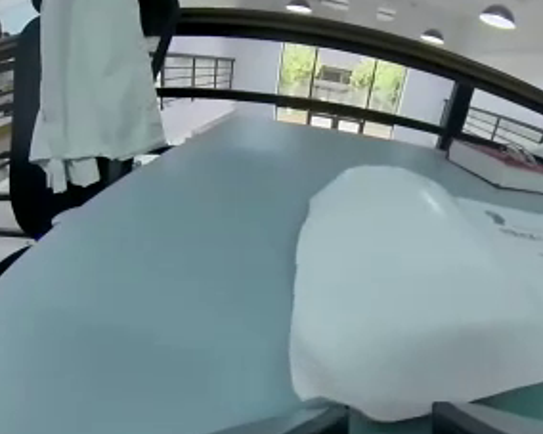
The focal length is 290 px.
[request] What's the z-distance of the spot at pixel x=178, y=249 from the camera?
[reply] 0.218 m.
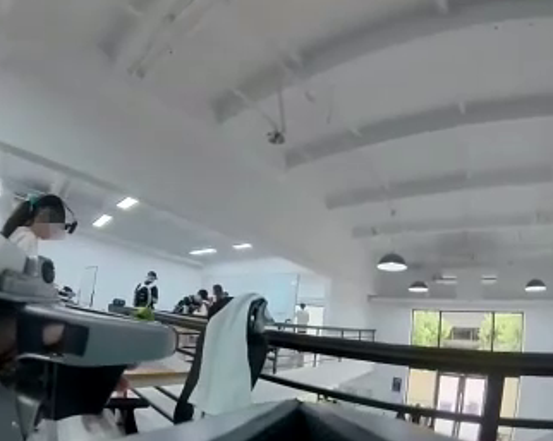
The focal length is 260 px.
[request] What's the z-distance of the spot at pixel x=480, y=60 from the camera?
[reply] 2.157 m.
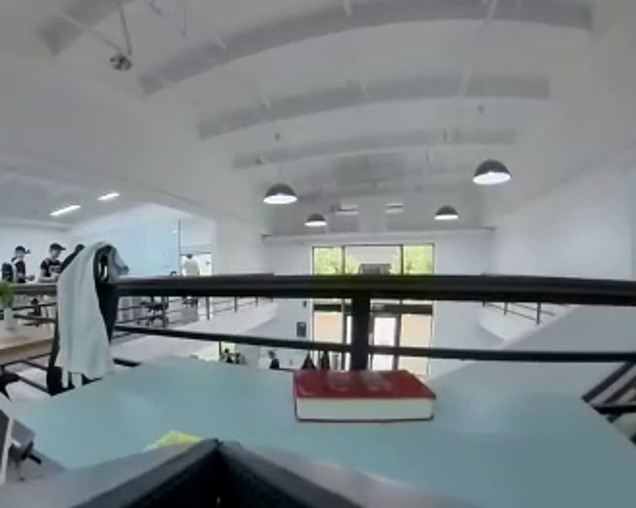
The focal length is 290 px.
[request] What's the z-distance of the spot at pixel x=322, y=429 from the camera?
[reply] 0.471 m.
